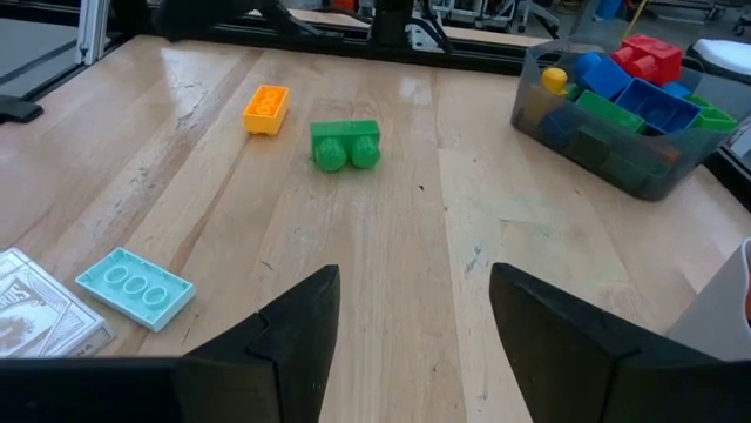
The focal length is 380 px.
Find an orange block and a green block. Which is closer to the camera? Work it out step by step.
Orange block: pixel (264, 112), depth ≈ 37.7 cm
Green block: pixel (345, 139), depth ≈ 34.1 cm
Depths: 34.1 < 37.7
Closer to the camera: green block
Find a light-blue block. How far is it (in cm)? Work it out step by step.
Location: (126, 281)
Edge pixels: (121, 310), (150, 262)
Size in pixels = sqrt((150 - 121)^2 + (310 - 262)^2) = 56 px
True size ≈ 3.4 cm
Depth = focal length * true size / size in pixels = 380 * 3.4 / 56 = 23.1 cm
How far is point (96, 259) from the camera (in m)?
0.26
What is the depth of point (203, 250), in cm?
27.0
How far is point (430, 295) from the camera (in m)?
0.26
